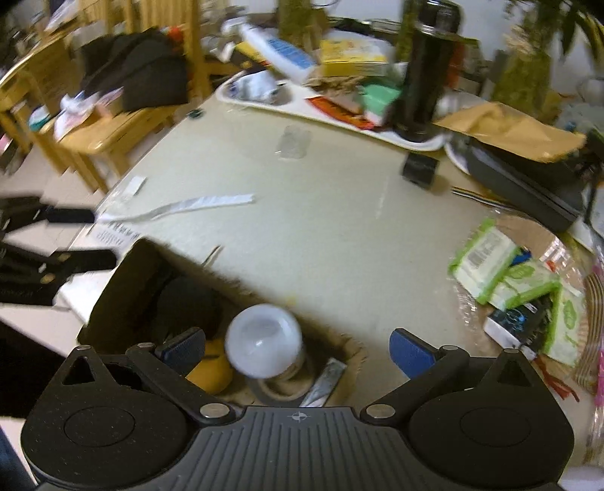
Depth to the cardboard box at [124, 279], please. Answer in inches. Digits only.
9.5
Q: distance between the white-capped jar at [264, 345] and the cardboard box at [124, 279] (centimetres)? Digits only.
16.0
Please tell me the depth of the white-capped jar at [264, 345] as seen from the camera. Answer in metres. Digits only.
0.195
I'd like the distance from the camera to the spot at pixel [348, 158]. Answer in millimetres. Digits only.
387
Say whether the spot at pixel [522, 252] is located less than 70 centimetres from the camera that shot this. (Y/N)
Y
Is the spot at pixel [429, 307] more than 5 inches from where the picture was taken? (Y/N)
Y
